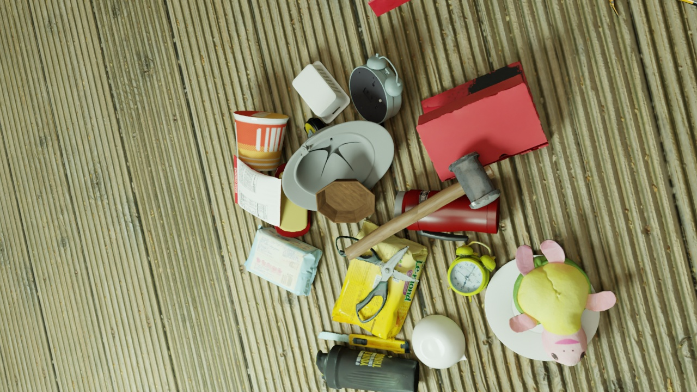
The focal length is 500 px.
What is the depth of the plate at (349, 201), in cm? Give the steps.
Edge pixels: (316, 201), (375, 201)
Physical span parallel to the image plane ≈ 12.6 cm
Apparent span = 375 − 316 = 59 px
Depth = focal length × physical span / apparent span = 500 × 12.6 / 59 = 106.8 cm
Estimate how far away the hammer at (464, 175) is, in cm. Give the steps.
Edge pixels: (344, 250), (493, 175)
Physical span parallel to the image plane ≈ 32.0 cm
Apparent span = √((493 − 344)² + (250 − 175)²) = 167 px
Depth = focal length × physical span / apparent span = 500 × 32.0 / 167 = 95.8 cm
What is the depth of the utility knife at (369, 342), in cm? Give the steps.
Edge pixels: (317, 335), (409, 348)
Physical span parallel to the image plane ≈ 21.2 cm
Apparent span = √((409 − 317)² + (348 − 335)²) = 93 px
Depth = focal length × physical span / apparent span = 500 × 21.2 / 93 = 114.0 cm
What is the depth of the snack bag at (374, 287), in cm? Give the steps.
Edge pixels: (397, 236), (364, 329)
Physical span parallel to the image plane ≈ 21.4 cm
Apparent span = √((397 − 364)² + (329 − 236)²) = 99 px
Depth = focal length × physical span / apparent span = 500 × 21.4 / 99 = 108.1 cm
